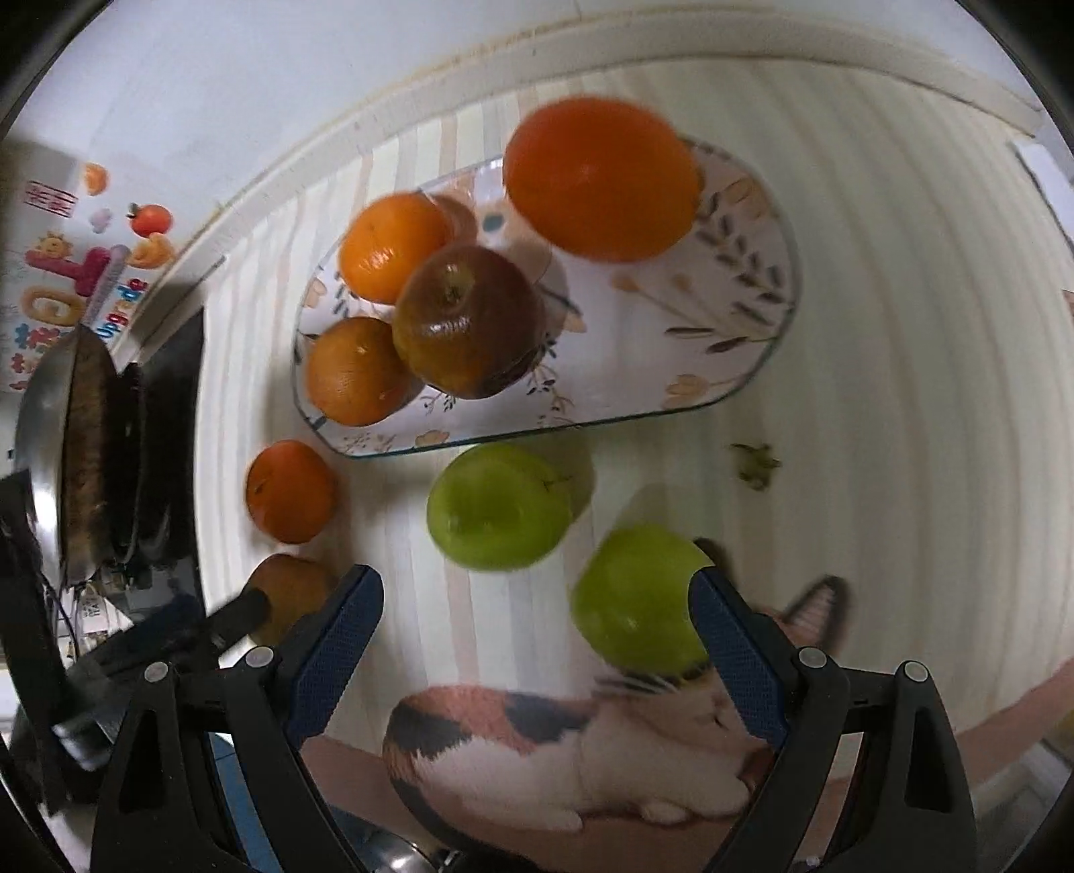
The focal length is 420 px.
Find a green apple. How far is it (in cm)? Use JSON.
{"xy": [497, 510], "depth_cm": 14.9}
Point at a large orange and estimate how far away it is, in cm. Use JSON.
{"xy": [602, 177], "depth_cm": 12.2}
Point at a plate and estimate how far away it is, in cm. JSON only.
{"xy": [672, 332], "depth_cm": 17.0}
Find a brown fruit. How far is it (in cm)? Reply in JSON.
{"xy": [468, 326], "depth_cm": 14.6}
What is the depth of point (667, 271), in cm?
17.3
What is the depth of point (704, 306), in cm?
16.5
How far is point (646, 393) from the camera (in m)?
0.161
